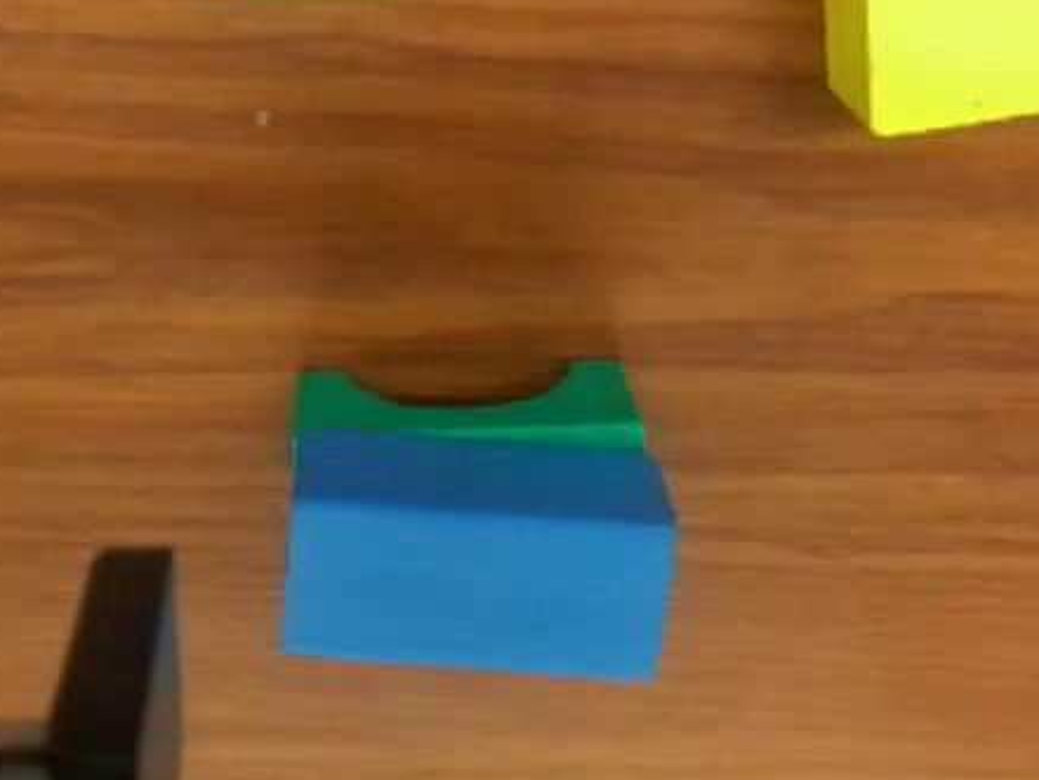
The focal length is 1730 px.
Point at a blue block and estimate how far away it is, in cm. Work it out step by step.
Position in the image: (481, 547)
Edge pixels: (291, 540), (672, 569)
Apparent size = sqrt((672 - 291)**2 + (569 - 540)**2) = 382 px
Real size ~ 6.0 cm
Depth = focal length * real size / apparent size = 1730 * 6.0 / 382 = 27.2 cm
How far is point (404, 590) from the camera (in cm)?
27.6
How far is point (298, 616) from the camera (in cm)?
28.0
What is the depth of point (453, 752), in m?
0.355
